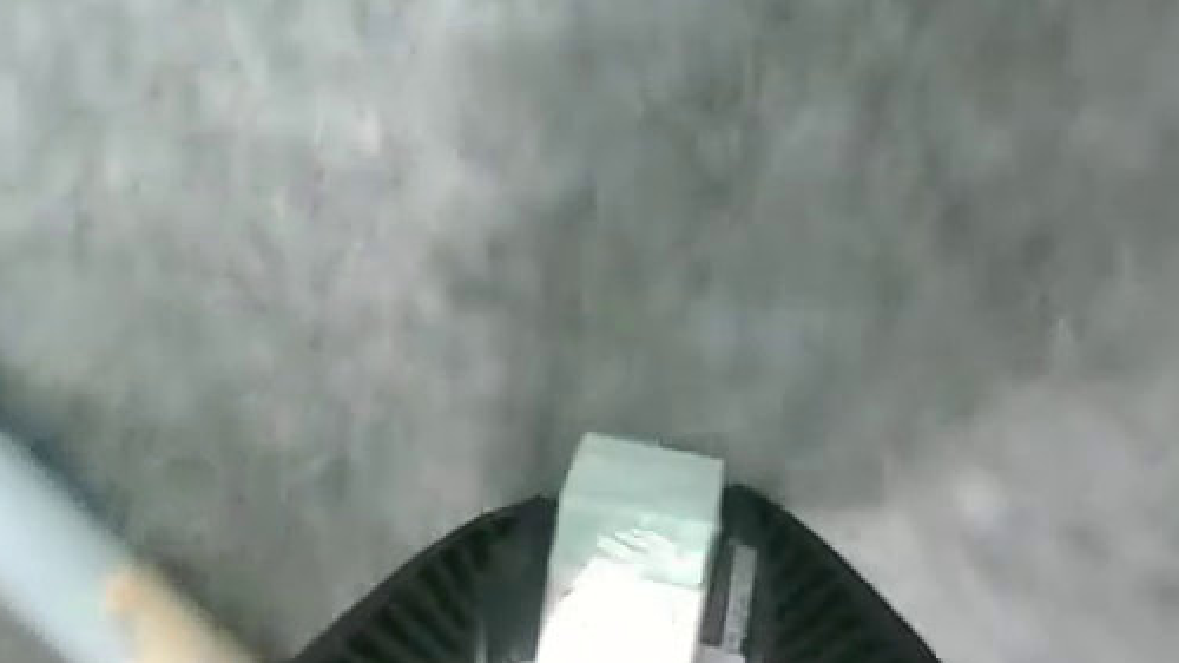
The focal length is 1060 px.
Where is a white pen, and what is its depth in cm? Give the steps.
Location: (57, 581)
Edge pixels: (8, 612), (93, 517)
Apparent span = √((93 − 8)² + (612 − 517)²) = 127 px
Real span ≈ 1.4 cm
Depth = focal length × real span ÷ apparent span = 1060 × 1.4 ÷ 127 = 11.7 cm
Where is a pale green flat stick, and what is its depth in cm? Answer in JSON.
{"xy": [623, 605], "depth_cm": 11.3}
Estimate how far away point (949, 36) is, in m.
0.10
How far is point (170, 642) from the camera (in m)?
0.13
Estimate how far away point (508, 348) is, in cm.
11.8
